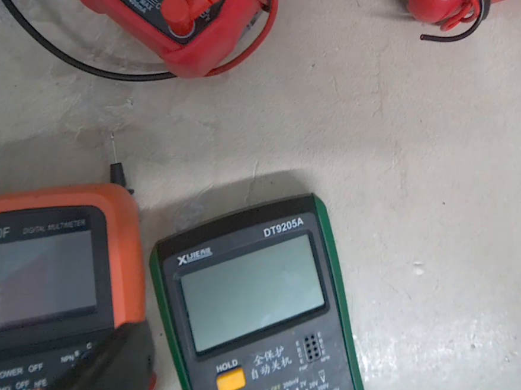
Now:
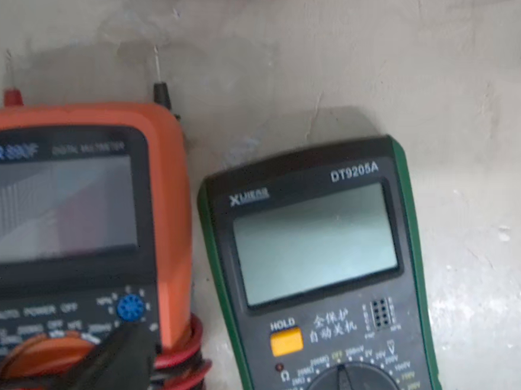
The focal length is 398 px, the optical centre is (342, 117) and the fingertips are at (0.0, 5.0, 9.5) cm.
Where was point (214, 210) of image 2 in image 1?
[164, 270]
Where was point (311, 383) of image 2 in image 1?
out of view
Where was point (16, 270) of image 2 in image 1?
out of view
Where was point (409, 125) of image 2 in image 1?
[333, 183]
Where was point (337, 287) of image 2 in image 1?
[273, 328]
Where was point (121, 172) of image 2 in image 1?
[83, 245]
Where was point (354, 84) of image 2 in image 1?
[284, 151]
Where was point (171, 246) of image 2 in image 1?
[127, 304]
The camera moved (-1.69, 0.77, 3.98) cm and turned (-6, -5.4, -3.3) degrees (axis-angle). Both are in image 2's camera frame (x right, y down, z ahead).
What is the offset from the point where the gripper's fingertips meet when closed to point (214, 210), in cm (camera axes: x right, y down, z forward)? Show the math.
Match in image 1: (164, 270)
Lens distortion: small
Without the rotation = (164, 270) rotated by (6, 5.4, 3.3) degrees = (205, 211)
Parallax in x = 205 − 214 = -9 px, too small to triangulate
Depth by eye ≈ 15.2 cm
Right of the camera ≈ -4.9 cm
Down from the camera ≈ 3.3 cm
From the fingertips = (right, down, depth) − fingertips = (-4.9, 3.3, 15.2) − (0.0, 5.0, 9.5) = (-4.9, -1.7, 5.7) cm
Is that point where the fingertips would close? no
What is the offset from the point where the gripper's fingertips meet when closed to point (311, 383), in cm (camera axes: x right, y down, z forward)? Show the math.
Match in image 1: out of view, so can't triangulate
Depth by eye ≈ 15.6 cm
Right of the camera ≈ -1.2 cm
Down from the camera ≈ 9.8 cm
From the fingertips = (right, down, depth) − fingertips = (-1.2, 9.8, 15.6) − (0.0, 5.0, 9.5) = (-1.2, 4.8, 6.1) cm
Is that point where the fingertips would close? no
